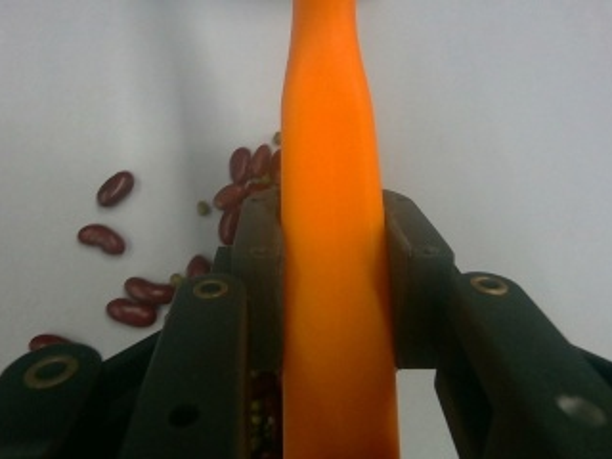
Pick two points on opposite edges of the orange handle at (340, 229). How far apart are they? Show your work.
Actual span ≈ 2.0 cm
Opposite edges: (284, 230), (383, 229)
Span in the image = √((383 - 284)² + (230 - 229)²) = 99 px
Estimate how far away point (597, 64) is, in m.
0.243
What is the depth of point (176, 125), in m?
0.160
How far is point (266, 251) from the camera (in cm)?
7.4
